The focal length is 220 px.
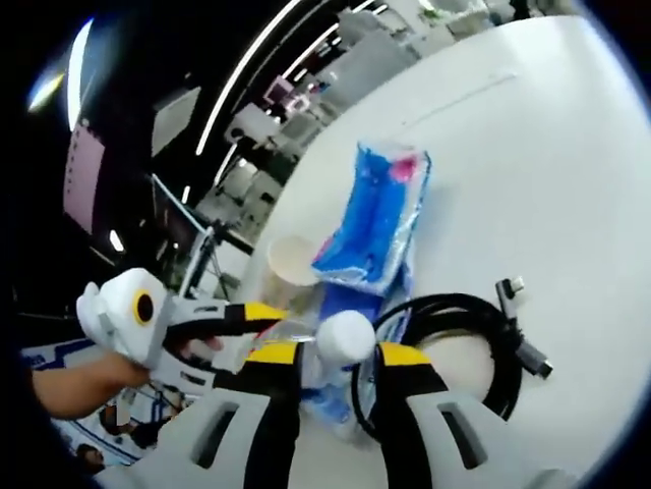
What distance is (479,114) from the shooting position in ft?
0.622

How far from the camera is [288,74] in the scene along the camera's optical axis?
393.9 centimetres

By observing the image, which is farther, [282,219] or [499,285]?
[282,219]

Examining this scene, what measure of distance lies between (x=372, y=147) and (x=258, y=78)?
604.5 centimetres

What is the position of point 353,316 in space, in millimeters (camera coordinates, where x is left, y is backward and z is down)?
(-10, -113, 37)

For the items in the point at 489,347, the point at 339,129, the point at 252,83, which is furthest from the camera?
the point at 252,83

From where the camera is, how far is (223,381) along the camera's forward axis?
13.0 cm

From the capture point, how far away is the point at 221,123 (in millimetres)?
4373

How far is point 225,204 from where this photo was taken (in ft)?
16.129

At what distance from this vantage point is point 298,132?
2645 mm

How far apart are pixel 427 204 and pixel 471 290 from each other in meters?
0.101

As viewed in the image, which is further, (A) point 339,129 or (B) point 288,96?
(B) point 288,96

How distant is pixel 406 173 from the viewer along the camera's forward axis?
0.183m

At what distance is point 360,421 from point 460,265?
126mm

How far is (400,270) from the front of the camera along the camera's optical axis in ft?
0.530

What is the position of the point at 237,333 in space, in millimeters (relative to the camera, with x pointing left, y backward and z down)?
(95, -184, 84)

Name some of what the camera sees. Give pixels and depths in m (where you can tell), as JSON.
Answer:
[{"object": "black cable", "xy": [468, 336]}, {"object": "table", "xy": [549, 152]}, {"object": "paper cup", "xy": [293, 262], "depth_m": 0.224}, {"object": "blue packet", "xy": [382, 218], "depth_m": 0.179}]

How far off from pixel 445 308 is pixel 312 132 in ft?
9.989
